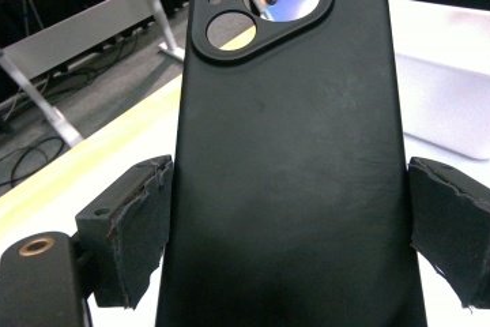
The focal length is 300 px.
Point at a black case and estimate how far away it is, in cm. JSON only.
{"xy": [290, 255], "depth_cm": 8.5}
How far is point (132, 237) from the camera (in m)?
0.068
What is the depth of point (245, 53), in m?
0.095
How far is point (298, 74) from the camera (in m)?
0.095
